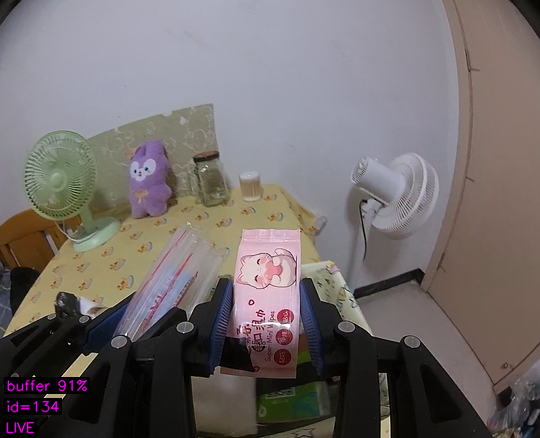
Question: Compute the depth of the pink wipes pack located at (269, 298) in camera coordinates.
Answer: ~11.3 centimeters

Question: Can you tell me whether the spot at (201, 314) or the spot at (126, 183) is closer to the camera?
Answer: the spot at (201, 314)

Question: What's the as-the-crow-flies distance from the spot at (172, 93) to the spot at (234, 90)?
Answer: ~18.7 centimeters

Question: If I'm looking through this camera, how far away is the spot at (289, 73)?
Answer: ~56.8 centimeters

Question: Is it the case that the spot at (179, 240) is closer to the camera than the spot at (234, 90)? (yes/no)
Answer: yes

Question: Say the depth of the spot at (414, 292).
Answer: ~110.1 centimeters

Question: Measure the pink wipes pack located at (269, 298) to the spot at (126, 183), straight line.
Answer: ~71.8 centimeters

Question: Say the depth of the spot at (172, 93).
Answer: ~53.5 centimeters

